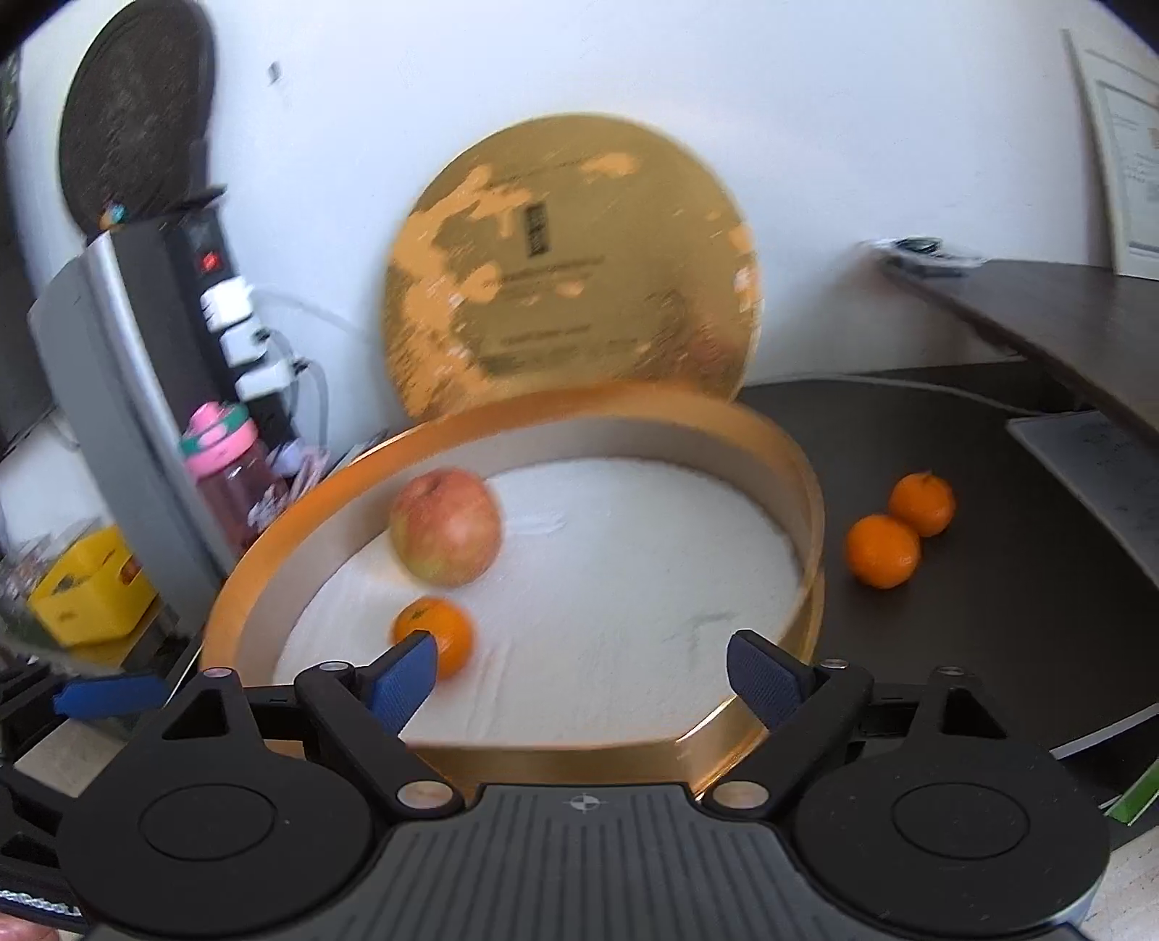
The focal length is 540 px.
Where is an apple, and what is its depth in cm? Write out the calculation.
Location: (444, 517)
Opposite edges: (396, 552), (496, 503)
Apparent span = sqrt((496 - 396)^2 + (552 - 503)^2) = 111 px
Actual span: about 7.2 cm
Depth = focal length * actual span / apparent span = 540 * 7.2 / 111 = 35.0 cm
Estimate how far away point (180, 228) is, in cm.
40.6
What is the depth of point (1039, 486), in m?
0.310
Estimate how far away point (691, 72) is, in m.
0.389
